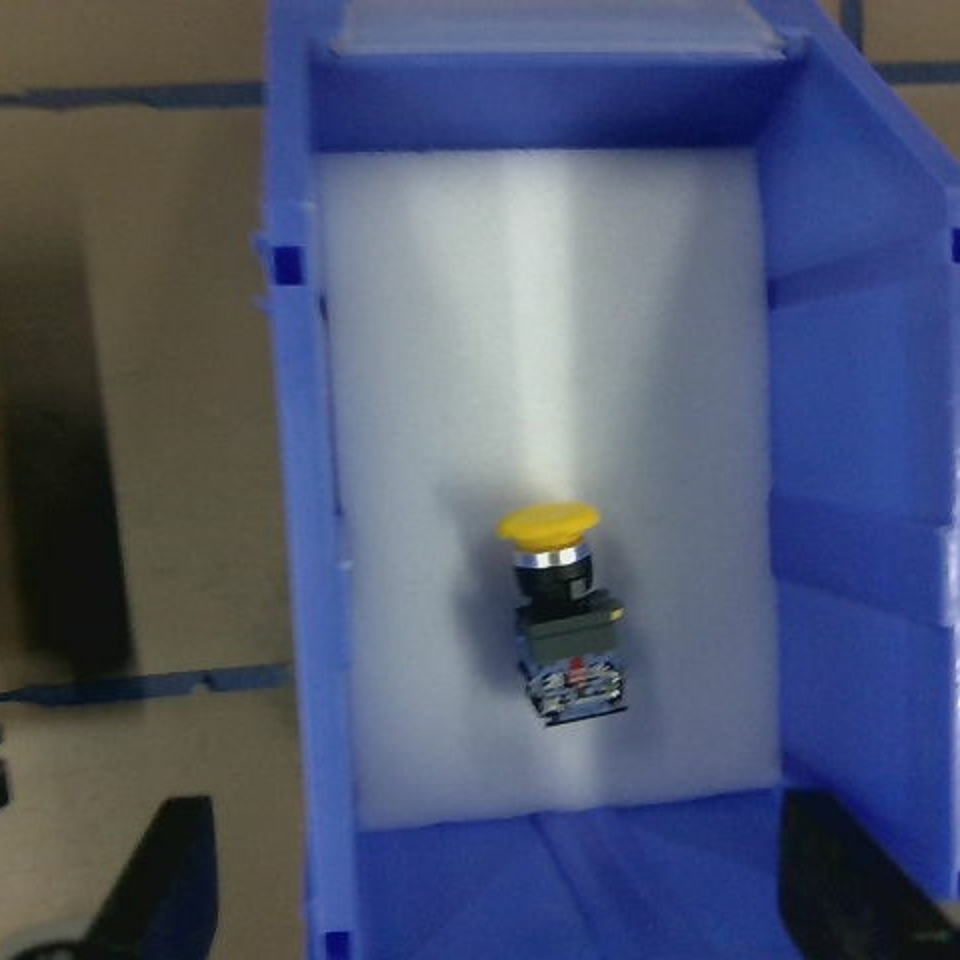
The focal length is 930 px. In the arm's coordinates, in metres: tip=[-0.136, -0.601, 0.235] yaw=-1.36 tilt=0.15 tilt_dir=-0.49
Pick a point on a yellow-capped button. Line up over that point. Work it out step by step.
Yellow-capped button: pixel (543, 529)
Where the gripper would land: (407, 629)
Error right in the picture ≈ 0.048 m
Error up in the picture ≈ 0.039 m
Picture right, in the arm's axes = (cos(yaw), sin(yaw)) = (cos(-1.36), sin(-1.36)) = (0.209, -0.978)
Picture up, in the arm's axes = (-sin(yaw), cos(yaw)) = (0.978, 0.209)
Move = error right × picture right + error up × picture up = 0.048 × (0.209, -0.978) + 0.039 × (0.978, 0.209) = (0.048, -0.039) m
Goal = tip + move = (-0.136, -0.601) + (0.048, -0.039) = (-0.088, -0.640) m
Distance to move = √(0.048² + (-0.039)²) = 0.062 m
Lined up already (within 0.02 m)? 0.062 ≥ 0.02, so no
